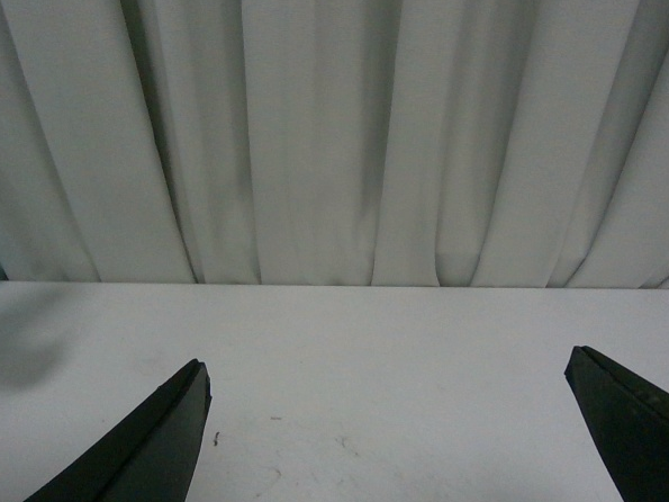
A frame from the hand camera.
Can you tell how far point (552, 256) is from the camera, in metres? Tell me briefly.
Point (552, 256) appears at a camera distance of 0.535 m.
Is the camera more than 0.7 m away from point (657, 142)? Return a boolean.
false
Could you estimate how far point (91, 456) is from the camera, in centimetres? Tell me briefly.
The depth of point (91, 456) is 6.9 cm.
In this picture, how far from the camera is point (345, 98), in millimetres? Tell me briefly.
The z-distance from the camera to point (345, 98) is 444 mm.
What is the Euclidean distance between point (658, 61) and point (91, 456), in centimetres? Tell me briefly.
The 3D distance between point (658, 61) and point (91, 456) comes to 52.7 cm.
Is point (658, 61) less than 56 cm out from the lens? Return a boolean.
true
